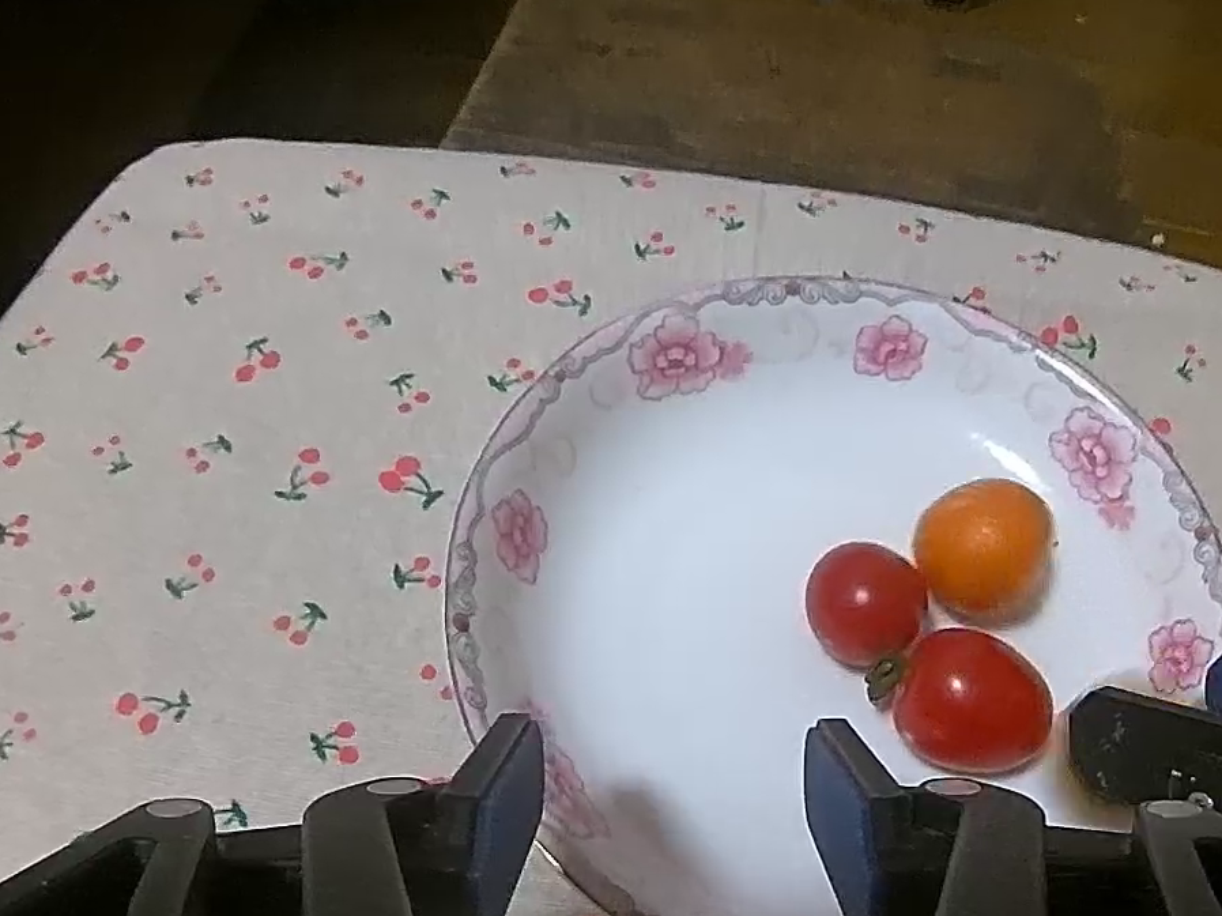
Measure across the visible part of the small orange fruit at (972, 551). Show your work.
Real size ≈ 3.4 cm
Edges: (912, 551), (1053, 551)
Size in pixels = 1053 − 912 = 141 px
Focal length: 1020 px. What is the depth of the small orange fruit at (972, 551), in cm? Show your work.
Depth = focal length × real size ÷ size in pixels = 1020 × 3.4 ÷ 141 = 24.6 cm
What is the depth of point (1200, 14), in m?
1.03
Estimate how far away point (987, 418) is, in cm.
27.0
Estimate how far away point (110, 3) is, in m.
0.39
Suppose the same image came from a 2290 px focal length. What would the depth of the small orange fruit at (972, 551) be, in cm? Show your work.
Depth = focal length × real size ÷ size in pixels = 2290 × 3.4 ÷ 141 = 55.2 cm
